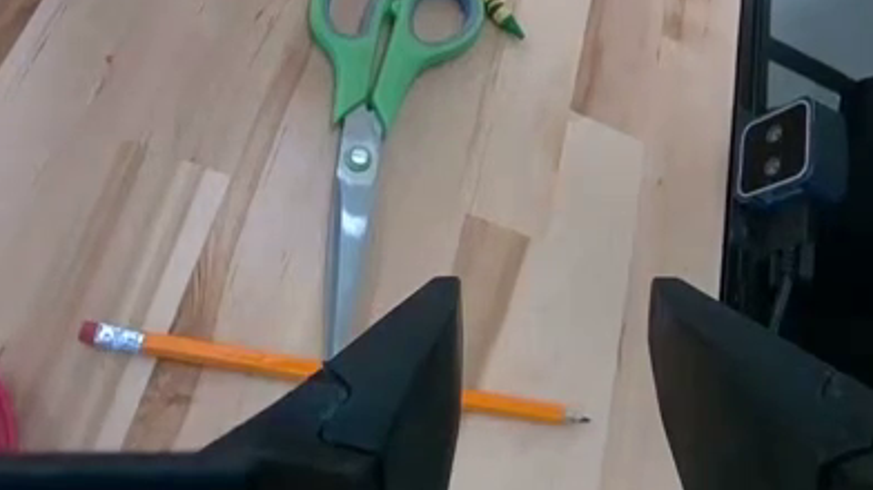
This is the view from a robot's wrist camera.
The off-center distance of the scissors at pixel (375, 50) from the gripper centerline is 65 mm to the left.
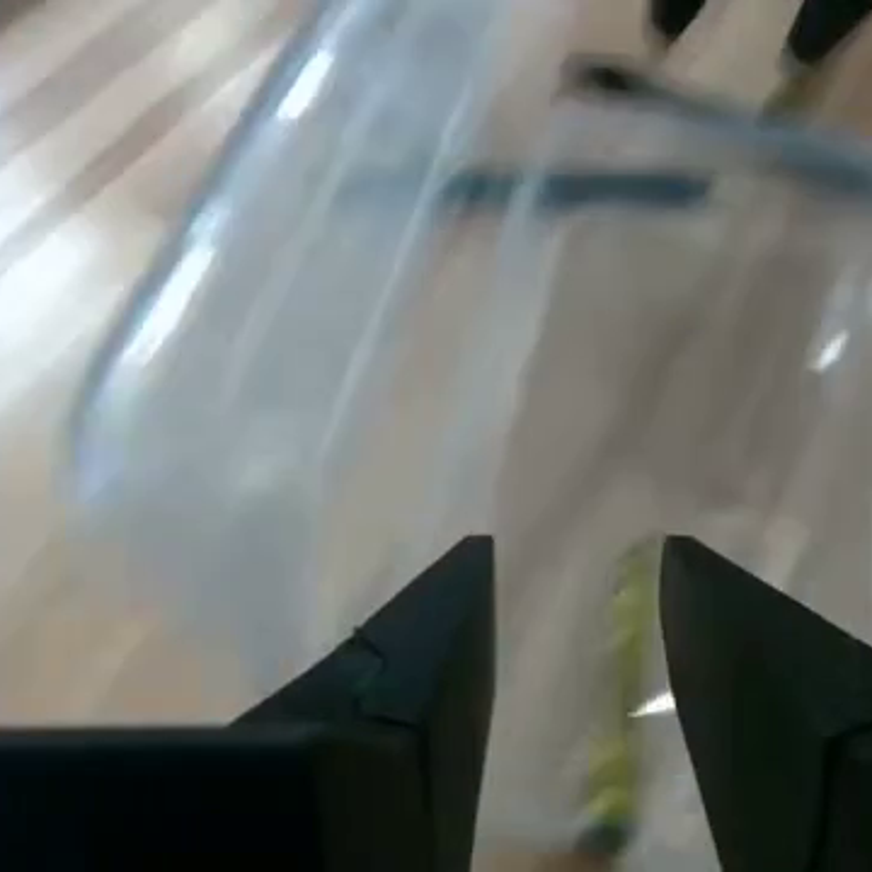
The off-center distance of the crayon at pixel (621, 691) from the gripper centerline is 15 mm to the right.
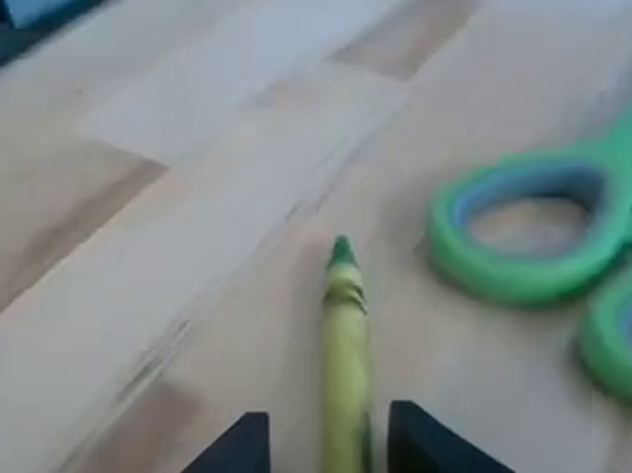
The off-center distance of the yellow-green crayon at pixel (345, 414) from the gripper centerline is 3 mm to the right.
